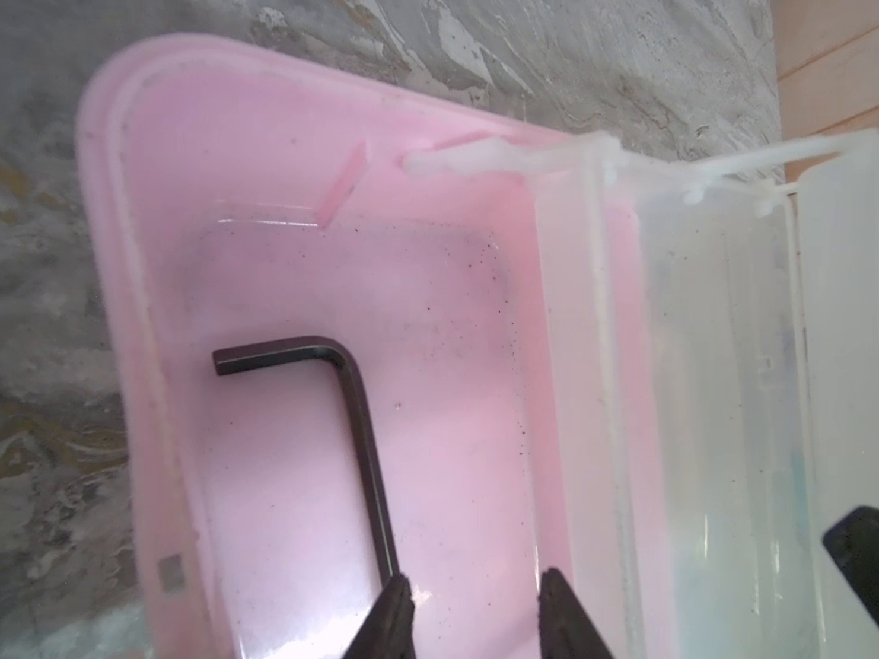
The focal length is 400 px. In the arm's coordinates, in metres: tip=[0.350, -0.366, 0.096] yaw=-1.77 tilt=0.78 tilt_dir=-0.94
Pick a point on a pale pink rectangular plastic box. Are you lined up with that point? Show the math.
Pale pink rectangular plastic box: pixel (559, 295)
Spot straight below the gripper: (361, 521)
Offset right in the picture ≈ 0.027 m
Offset up in the picture ≈ 0.071 m
Picture right, in the arm's axes = (cos(yaw), sin(yaw)) = (cos(-1.77), sin(-1.77)) = (-0.198, -0.980)
Picture up, in the arm's axes = (-sin(yaw), cos(yaw)) = (0.980, -0.198)
Move = offset right × picture right + offset up × picture up = 0.027 × (-0.198, -0.980) + 0.071 × (0.980, -0.198) = (0.064, -0.041) m
New position = tip + move = (0.350, -0.366) + (0.064, -0.041) = (0.414, -0.407) m
Length of the move = √(0.064² + (-0.041)²) = 0.076 m
Lined up (within 0.02 m)? 0.076 ≥ 0.02, so no
